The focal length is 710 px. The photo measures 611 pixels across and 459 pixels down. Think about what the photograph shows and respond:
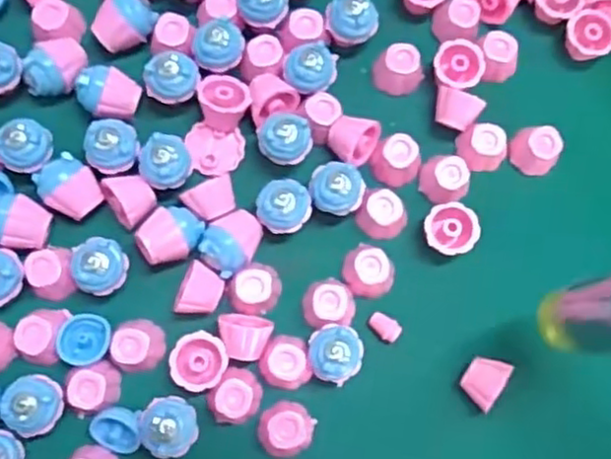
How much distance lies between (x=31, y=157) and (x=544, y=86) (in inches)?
8.37

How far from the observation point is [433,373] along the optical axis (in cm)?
27.6

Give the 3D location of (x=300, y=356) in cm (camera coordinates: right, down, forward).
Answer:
(-0.2, 4.7, 26.3)

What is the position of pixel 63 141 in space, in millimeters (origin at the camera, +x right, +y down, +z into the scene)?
(-94, -34, 280)

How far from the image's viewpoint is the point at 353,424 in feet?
0.892

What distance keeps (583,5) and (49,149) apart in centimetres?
22.7

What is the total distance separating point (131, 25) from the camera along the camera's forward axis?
28.3 centimetres

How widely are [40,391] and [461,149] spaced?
0.606 feet

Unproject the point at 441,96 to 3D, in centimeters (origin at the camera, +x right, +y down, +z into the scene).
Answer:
(5.5, -5.4, 28.6)

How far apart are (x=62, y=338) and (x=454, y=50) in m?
0.190

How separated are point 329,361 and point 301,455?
0.137ft

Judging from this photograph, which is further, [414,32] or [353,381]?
[414,32]

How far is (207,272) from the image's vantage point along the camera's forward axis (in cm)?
26.7

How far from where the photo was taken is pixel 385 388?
27.4 cm

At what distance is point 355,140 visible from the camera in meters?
0.278

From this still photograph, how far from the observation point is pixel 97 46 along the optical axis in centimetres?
29.3

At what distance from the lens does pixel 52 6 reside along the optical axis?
285mm

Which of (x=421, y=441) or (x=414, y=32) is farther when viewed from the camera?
(x=414, y=32)

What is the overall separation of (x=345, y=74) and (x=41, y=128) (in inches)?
4.86

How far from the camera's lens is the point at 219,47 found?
0.913ft
